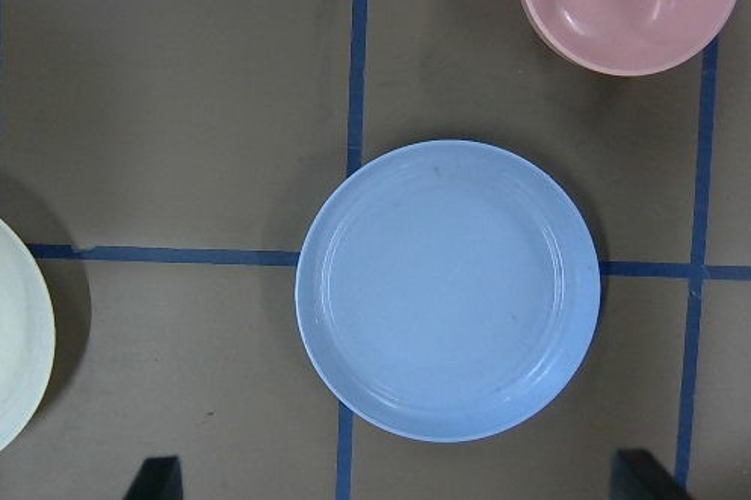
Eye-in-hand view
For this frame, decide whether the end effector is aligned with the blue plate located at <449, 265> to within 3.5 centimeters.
No
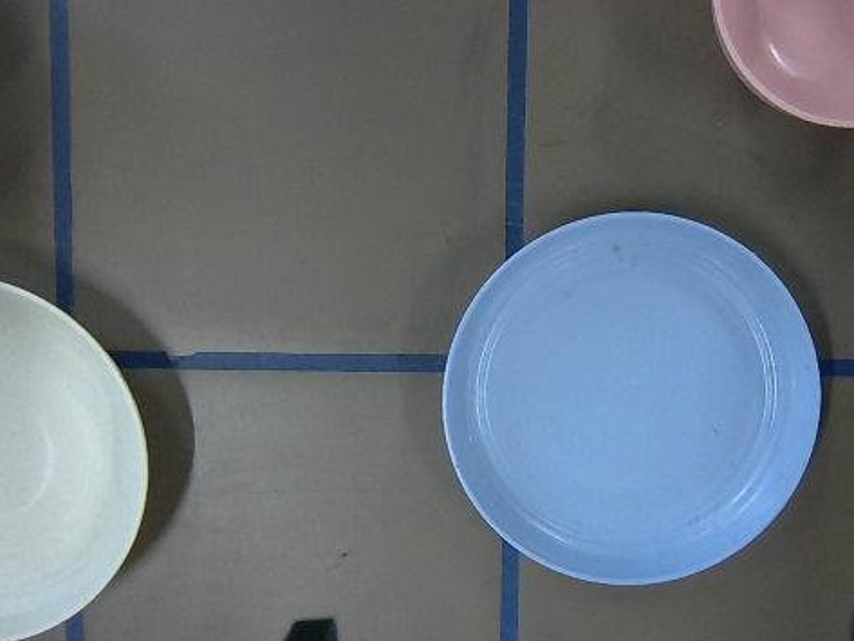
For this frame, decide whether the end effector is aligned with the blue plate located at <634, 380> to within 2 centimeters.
No
